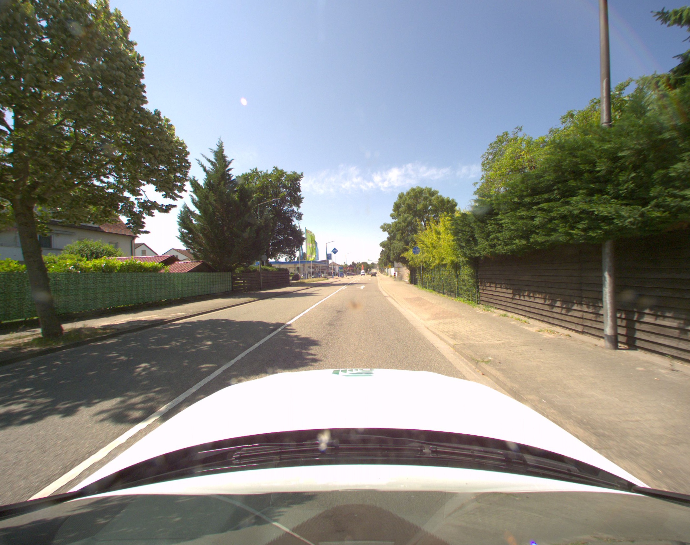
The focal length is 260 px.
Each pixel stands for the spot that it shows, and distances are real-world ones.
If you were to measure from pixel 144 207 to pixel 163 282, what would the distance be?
674 centimetres

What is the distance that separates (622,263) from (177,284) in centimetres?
1737

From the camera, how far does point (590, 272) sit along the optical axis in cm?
503

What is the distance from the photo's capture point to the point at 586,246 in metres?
5.12

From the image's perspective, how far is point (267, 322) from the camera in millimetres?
8466

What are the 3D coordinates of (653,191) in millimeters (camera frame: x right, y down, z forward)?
(3796, -978, 3225)

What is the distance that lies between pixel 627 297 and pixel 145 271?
16.4m

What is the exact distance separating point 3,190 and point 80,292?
20.0 ft

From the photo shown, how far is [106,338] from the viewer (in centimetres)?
678

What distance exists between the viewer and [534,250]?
670 cm

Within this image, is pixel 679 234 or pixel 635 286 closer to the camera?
pixel 679 234

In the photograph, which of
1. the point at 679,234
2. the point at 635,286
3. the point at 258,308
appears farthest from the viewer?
the point at 258,308

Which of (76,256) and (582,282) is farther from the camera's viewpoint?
(76,256)

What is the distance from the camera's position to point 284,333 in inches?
268

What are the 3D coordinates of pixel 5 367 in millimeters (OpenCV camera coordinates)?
(-6162, 1713, 4619)

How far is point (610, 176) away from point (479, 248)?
4344 mm

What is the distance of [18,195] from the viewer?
5.76 metres

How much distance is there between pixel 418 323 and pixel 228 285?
1637 centimetres

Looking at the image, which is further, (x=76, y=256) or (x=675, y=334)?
(x=76, y=256)

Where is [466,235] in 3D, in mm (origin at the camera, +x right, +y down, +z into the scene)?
(4191, -1250, 9296)

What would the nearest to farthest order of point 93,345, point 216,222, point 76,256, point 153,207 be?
point 93,345
point 153,207
point 216,222
point 76,256

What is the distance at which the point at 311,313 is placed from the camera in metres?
10.1

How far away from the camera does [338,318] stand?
8753 millimetres
